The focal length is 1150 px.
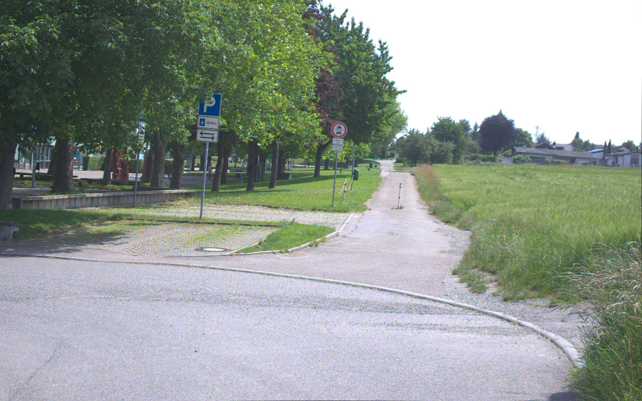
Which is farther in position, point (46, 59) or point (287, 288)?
point (46, 59)

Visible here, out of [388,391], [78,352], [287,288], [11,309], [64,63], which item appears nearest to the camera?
[388,391]

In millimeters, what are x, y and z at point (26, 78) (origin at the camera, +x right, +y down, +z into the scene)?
(-6094, -2444, 23867)

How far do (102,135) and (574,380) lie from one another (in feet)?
75.0

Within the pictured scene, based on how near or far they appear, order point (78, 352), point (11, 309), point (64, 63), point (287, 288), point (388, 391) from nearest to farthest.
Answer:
point (388, 391), point (78, 352), point (11, 309), point (287, 288), point (64, 63)

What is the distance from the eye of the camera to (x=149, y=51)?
24.8 meters

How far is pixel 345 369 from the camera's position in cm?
952

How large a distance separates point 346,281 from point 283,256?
5921mm

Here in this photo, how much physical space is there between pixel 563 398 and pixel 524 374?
1107mm

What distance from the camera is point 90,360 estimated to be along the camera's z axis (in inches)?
394

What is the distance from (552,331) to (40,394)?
5691mm

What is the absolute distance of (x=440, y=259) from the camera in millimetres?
22810

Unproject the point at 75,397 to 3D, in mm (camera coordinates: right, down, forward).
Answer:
(-1734, 1423, 8167)

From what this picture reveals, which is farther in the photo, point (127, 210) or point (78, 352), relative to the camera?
point (127, 210)

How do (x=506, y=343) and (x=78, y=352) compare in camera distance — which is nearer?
(x=78, y=352)

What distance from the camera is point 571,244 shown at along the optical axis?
1695 centimetres

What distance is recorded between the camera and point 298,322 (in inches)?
500

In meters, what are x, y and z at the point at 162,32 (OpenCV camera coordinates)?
(-3.36, -3.50, 24.51)

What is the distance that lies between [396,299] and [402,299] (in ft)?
0.56

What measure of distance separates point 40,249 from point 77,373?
14.8 meters

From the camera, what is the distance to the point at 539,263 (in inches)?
649

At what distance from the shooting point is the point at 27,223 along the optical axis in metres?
26.0

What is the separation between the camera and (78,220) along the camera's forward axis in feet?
93.2
